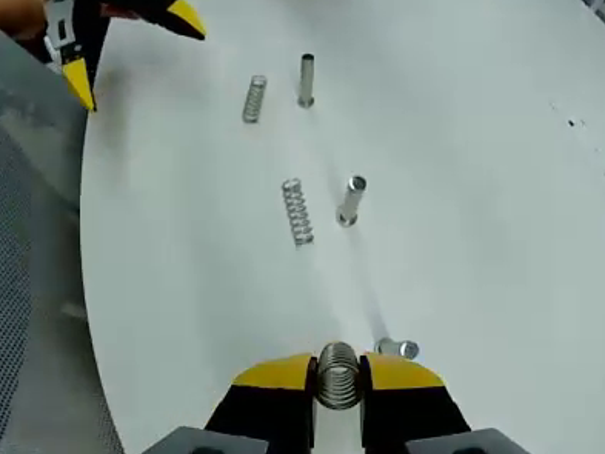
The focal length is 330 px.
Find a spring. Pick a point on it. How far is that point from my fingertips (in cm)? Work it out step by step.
Where the fingertips would meet: at (337, 361), depth: about 12.5 cm
Spring: at (302, 231), depth: about 25.0 cm
Forward = object depth - fingertip depth = 25.0 - 12.5 = 12.5 cm
Right of the fingertips: about -2.3 cm
Down from the fingertips: about -4.7 cm
Straight-line distance = sqrt(forward^2 + right^2 + down^2) = sqrt(12.5^2 + (-2.3)^2 + (-4.7)^2) = 13.6 cm
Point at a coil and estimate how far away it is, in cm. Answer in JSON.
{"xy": [257, 88], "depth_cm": 29.8}
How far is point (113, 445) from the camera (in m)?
0.172
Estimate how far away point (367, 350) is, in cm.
21.8
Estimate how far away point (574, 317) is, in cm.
23.5
